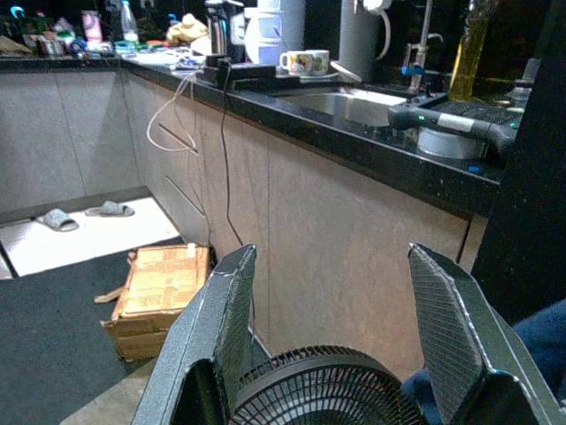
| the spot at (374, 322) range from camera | 64.6 centimeters |
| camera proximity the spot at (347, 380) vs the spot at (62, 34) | the spot at (347, 380) |
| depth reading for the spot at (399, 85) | 101.2 centimeters |
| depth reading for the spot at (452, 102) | 57.0 centimeters |
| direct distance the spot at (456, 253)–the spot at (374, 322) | 23.7 centimeters |
